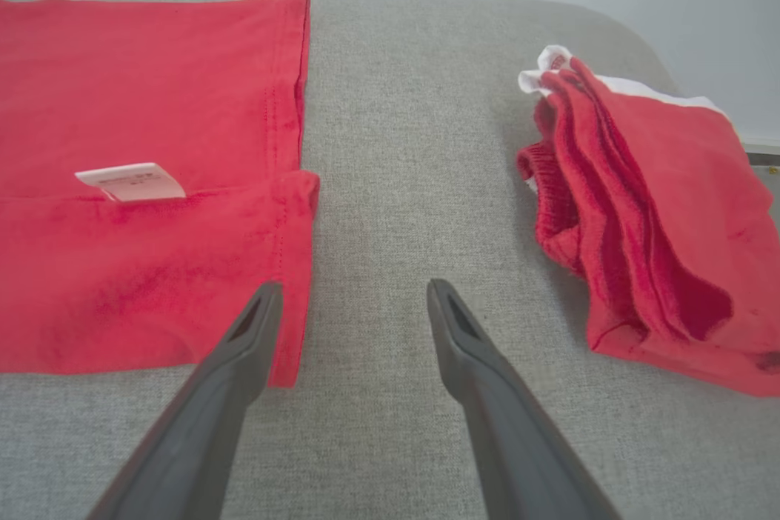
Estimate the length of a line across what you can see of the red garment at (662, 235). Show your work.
Physical size ≈ 15.9 cm
Edges: (574, 58), (740, 390)
Apparent size = √((740 − 574)² + (390 − 58)²) = 371 px
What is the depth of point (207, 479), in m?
0.06
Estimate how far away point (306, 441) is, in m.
0.14
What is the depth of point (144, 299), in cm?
14.5
